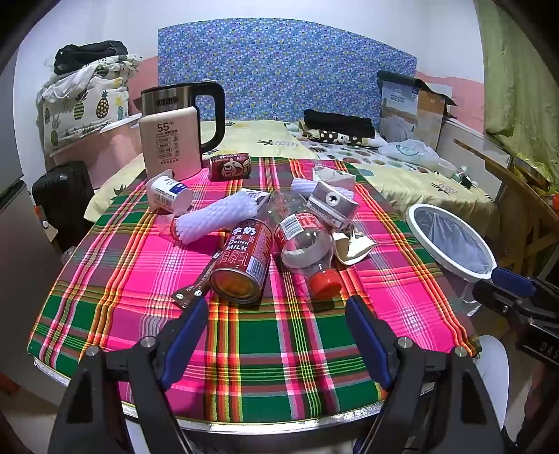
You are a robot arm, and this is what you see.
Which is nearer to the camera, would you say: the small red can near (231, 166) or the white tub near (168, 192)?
Looks like the white tub.
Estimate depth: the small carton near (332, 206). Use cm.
I'd estimate 22.8 centimeters.
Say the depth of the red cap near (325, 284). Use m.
0.190 meters from the camera.
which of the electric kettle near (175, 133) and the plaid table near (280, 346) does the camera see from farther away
I think the electric kettle.
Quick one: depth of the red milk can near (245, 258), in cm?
Depth: 19.3 centimeters.
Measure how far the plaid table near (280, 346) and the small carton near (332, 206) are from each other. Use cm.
That's roughly 15.3 centimeters.
